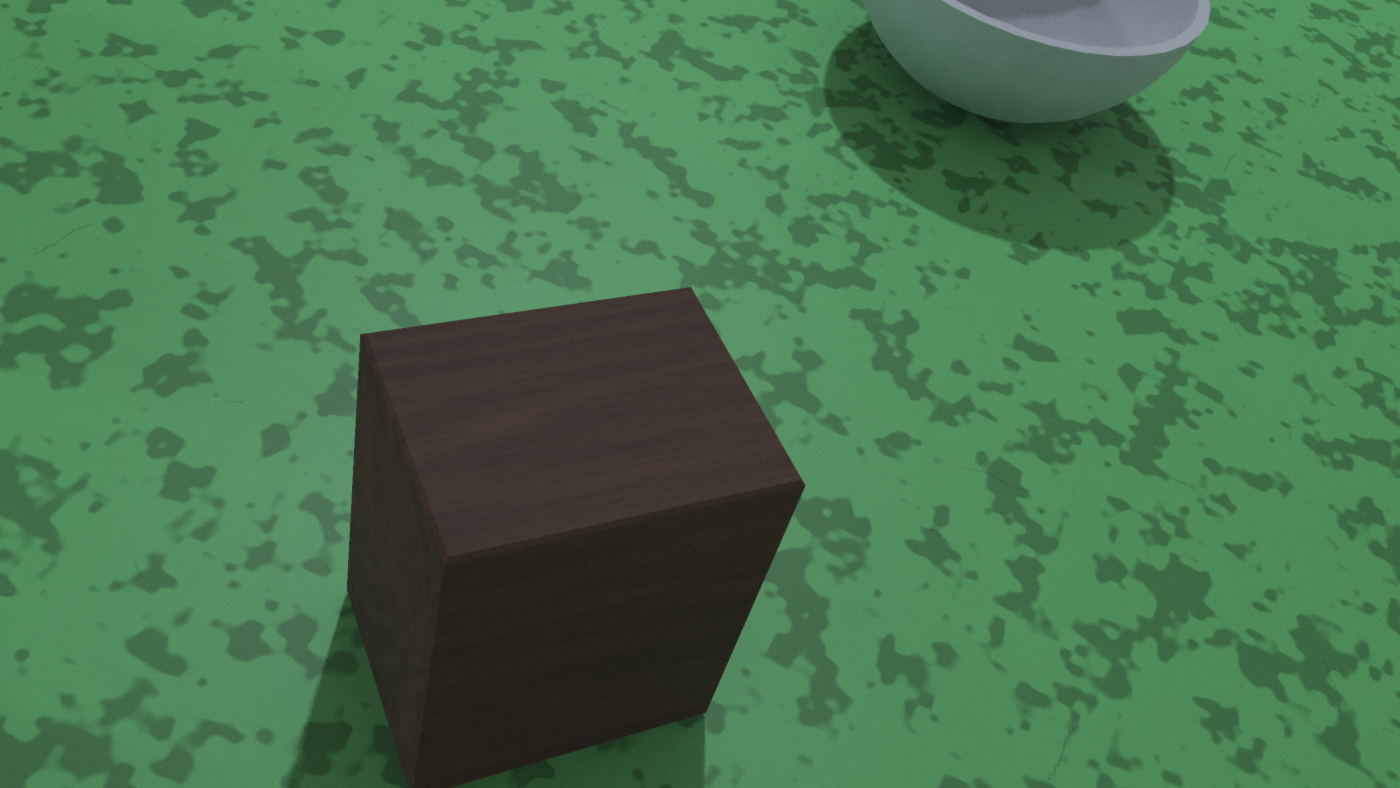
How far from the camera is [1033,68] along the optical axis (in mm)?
291

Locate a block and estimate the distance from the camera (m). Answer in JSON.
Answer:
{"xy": [555, 527], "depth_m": 0.147}

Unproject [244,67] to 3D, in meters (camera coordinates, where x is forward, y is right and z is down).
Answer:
(0.278, -0.094, -0.067)

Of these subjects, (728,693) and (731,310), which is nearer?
(728,693)

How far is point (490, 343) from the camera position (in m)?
0.16

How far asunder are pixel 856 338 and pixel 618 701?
0.341 feet

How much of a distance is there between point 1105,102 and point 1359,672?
0.452 feet

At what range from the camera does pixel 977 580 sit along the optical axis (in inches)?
8.98

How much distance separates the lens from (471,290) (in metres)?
0.25

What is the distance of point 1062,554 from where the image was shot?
0.775ft

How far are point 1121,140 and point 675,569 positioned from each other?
8.64 inches

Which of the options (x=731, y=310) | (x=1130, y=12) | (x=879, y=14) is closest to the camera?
(x=731, y=310)

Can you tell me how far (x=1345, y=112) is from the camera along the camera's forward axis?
1.214 feet

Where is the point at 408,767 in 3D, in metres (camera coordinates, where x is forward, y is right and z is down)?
(0.178, -0.039, 0.049)

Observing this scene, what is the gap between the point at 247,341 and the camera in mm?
228

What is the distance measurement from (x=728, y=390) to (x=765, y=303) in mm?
99

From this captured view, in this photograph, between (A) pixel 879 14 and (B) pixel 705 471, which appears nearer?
(B) pixel 705 471

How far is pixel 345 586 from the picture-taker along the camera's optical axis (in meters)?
0.20
